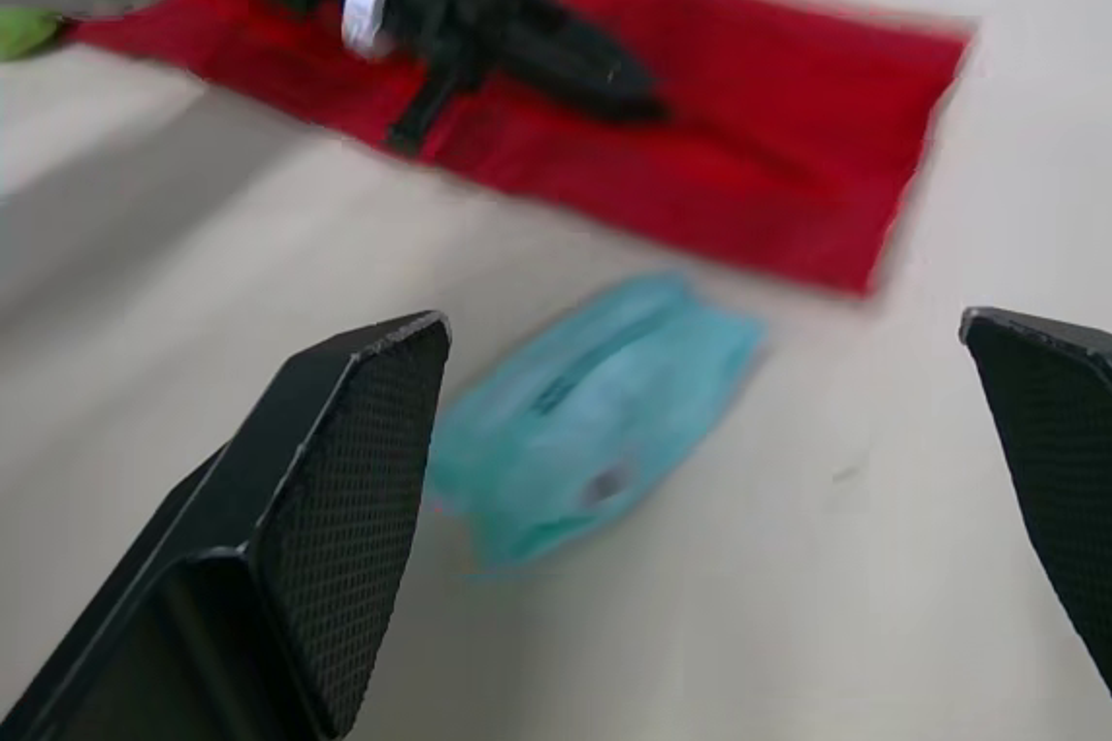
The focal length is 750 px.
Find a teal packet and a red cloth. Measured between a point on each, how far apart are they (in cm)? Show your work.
Teal packet: at (592, 410), depth: about 21.5 cm
Red cloth: at (783, 160), depth: about 29.1 cm
Offset across the image: about 11.0 cm
Depth offset = 29.1 - 21.5 = 7.6 cm
Straight-line distance = sqrt(offset across the image^2 + depth offset^2) = sqrt(11.0^2 + 7.6^2) = 13.4 cm
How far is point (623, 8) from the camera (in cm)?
36.7
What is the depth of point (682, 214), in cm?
27.9
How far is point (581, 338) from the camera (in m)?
0.23
